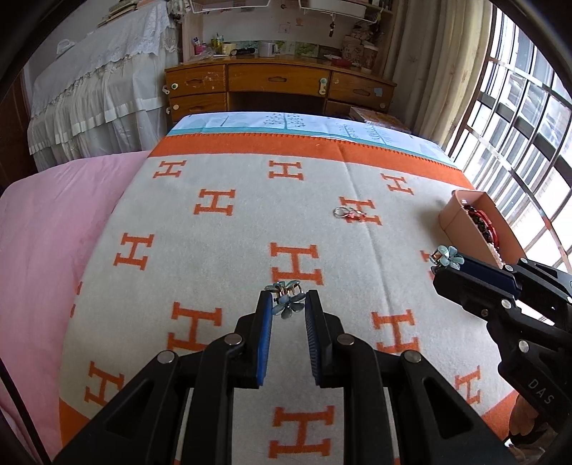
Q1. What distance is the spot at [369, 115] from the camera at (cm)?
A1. 78.3 cm

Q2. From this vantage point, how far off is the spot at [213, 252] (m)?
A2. 0.206 m

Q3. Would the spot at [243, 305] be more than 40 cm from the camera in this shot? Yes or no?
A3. No

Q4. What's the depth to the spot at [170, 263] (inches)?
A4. 7.7 in

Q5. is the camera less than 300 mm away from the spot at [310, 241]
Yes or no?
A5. Yes

